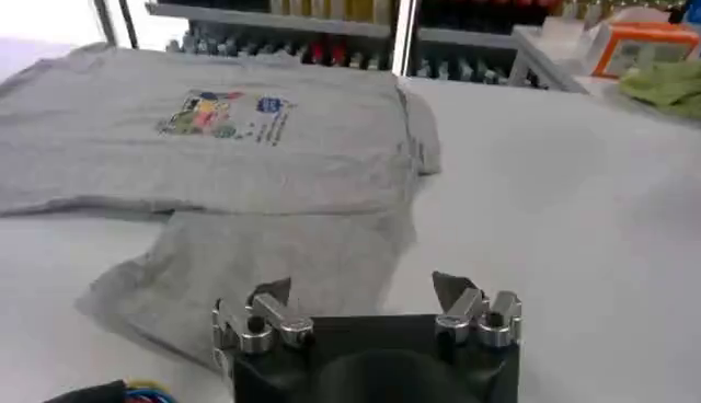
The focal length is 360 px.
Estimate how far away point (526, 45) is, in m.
0.966
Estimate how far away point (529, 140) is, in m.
0.477
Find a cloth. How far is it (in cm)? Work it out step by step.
Location: (665, 85)
Edge pixels: (660, 62), (660, 108)
Size in pixels = 108 - 62 = 46 px
Physical size ≈ 7.7 cm
Depth = focal length × physical size / size in pixels = 360 × 7.7 / 46 = 60.3 cm
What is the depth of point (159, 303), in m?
0.244
